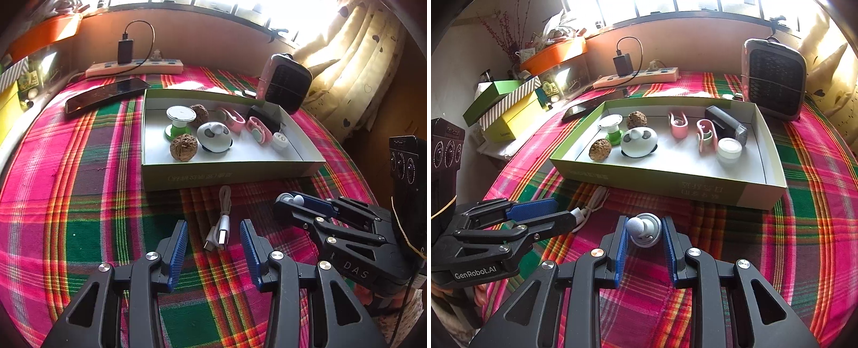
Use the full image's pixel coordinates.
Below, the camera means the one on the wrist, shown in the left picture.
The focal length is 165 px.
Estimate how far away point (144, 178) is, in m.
0.124
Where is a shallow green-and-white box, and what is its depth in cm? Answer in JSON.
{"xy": [226, 174], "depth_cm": 15.3}
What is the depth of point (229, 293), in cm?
10.8
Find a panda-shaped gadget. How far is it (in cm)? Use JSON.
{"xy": [214, 137], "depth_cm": 18.6}
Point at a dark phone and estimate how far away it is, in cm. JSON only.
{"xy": [106, 93], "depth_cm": 20.7}
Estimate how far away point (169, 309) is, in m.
0.090
